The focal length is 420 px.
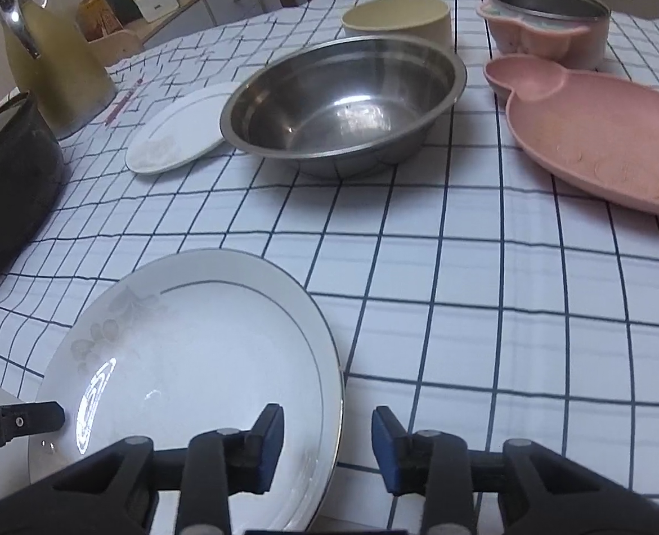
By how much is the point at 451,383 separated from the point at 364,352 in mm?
49

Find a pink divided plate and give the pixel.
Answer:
(623, 143)

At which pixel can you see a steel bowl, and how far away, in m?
(341,103), 0.369 m

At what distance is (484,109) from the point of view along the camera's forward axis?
1.057ft

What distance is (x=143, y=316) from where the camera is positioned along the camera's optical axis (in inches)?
9.74

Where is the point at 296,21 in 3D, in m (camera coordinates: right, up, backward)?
(-0.049, 0.378, -0.560)

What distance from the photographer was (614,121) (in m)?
0.273

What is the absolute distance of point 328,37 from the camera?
19.37 inches

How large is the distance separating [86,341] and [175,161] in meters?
0.200

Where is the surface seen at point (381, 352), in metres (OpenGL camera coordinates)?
(0.028, -0.044, -0.216)

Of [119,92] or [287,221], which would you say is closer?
[287,221]

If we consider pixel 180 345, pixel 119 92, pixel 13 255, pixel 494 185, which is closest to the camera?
pixel 180 345

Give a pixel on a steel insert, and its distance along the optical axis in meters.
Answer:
[550, 1], 0.338 meters

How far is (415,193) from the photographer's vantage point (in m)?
0.279

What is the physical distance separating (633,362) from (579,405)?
1.65 inches

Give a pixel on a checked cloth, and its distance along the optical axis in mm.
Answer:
(505, 283), 221 mm

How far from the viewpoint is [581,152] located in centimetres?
26.5

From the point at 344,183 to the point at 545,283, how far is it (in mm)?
157

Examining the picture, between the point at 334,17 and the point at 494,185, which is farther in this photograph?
the point at 334,17

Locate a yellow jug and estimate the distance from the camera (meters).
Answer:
[49, 70], 0.483 meters

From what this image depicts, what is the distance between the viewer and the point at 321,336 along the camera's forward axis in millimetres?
196

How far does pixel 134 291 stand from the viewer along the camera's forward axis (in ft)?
0.823

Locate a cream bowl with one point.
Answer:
(398,19)
